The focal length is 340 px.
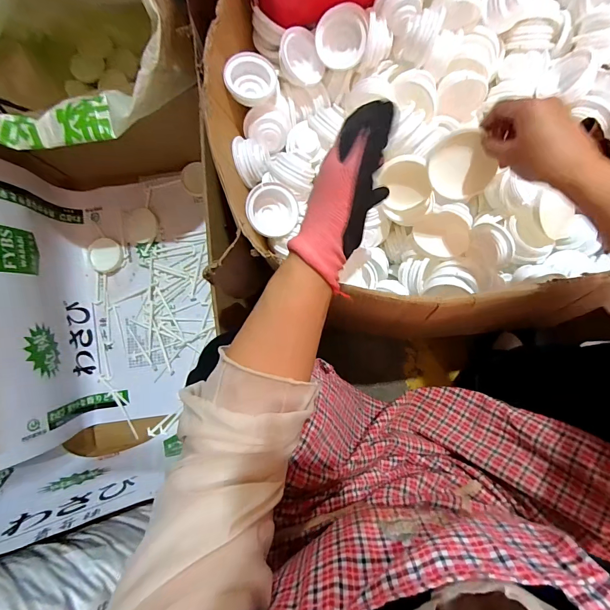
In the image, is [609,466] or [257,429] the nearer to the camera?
[257,429]

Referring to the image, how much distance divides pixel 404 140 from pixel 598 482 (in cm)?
46.2

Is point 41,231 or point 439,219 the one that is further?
point 41,231

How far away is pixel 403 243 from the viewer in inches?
22.57

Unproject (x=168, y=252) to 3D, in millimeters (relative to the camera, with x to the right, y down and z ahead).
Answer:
(-334, -128, 830)

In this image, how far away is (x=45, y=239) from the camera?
75.1 centimetres

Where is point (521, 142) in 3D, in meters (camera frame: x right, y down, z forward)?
(0.214, -0.161, 0.335)

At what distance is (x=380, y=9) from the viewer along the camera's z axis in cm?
47.9

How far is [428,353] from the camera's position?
771 millimetres

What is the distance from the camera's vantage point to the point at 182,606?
18.2cm

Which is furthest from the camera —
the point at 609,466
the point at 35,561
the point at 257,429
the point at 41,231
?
the point at 41,231

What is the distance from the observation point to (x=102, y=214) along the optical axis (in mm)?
849

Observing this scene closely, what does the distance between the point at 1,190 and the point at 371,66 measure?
72.8 cm

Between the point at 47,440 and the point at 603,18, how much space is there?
44.44 inches

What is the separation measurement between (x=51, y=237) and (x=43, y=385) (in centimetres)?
33.7

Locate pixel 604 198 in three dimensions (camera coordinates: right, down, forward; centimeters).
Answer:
(26.5, -9.4, 30.0)

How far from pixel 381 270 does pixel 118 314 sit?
0.64 m

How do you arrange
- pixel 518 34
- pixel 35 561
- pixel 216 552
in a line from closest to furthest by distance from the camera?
pixel 216 552
pixel 35 561
pixel 518 34

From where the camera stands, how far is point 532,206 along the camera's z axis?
47.1cm

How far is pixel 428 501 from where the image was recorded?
0.36 meters

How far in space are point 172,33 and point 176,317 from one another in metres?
0.54

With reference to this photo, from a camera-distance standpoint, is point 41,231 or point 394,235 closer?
point 394,235

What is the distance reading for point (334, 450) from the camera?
0.40 m
